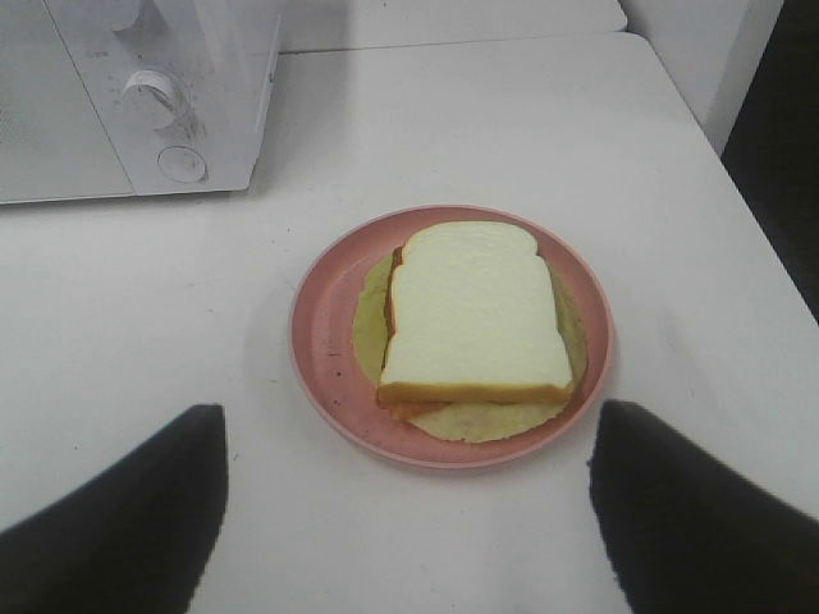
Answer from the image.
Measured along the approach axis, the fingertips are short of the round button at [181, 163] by 40.6 cm.
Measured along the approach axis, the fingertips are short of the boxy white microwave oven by 35.8 cm.
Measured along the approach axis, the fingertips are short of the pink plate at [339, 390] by 25.9 cm.
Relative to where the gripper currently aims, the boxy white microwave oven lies 18.1 cm left and 3.4 cm up.
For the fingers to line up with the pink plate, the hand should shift 4.0 cm left.
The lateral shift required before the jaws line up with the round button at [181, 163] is 17.0 cm left.
